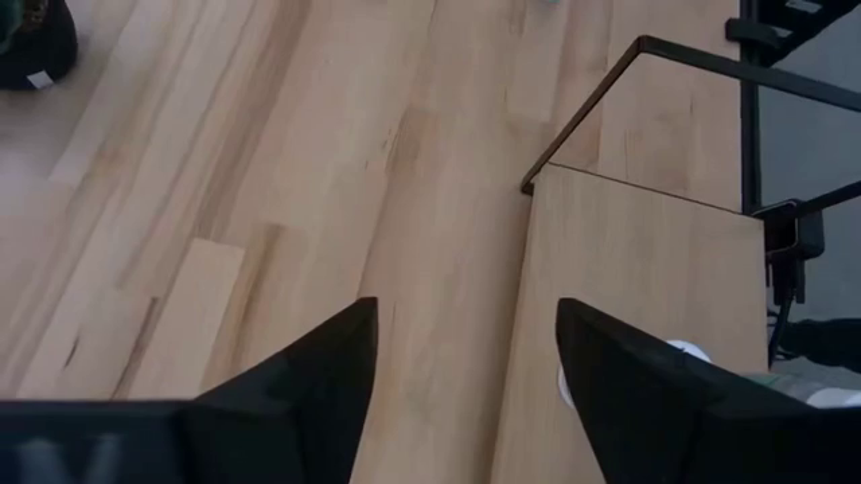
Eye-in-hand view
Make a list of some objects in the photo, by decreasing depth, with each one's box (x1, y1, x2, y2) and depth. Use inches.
- black plastic clamp: [725, 17, 782, 50]; 18.4 in
- black metal frame: [740, 0, 761, 214]; 17.5 in
- black plastic clamp: [752, 199, 825, 305]; 14.2 in
- black plant pot: [0, 0, 78, 90]; 12.7 in
- black metal frame: [521, 36, 861, 195]; 8.8 in

